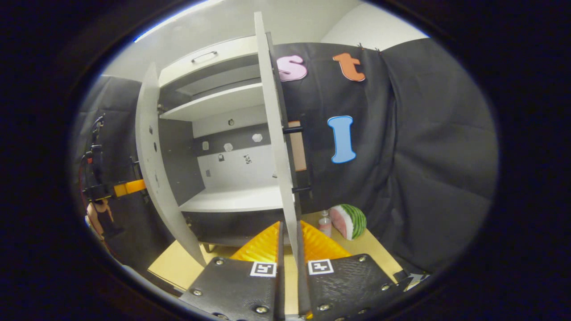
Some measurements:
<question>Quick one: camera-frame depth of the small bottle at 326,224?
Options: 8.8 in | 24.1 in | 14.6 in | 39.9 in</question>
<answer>24.1 in</answer>
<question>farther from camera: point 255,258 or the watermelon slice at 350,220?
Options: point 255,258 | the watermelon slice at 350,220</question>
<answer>the watermelon slice at 350,220</answer>
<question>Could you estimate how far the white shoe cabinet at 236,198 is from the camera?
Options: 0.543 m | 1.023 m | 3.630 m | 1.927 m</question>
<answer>0.543 m</answer>
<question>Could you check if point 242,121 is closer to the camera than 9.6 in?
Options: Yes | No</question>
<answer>No</answer>
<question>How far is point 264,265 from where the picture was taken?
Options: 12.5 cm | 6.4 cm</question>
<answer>6.4 cm</answer>
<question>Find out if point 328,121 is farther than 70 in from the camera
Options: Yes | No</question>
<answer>No</answer>
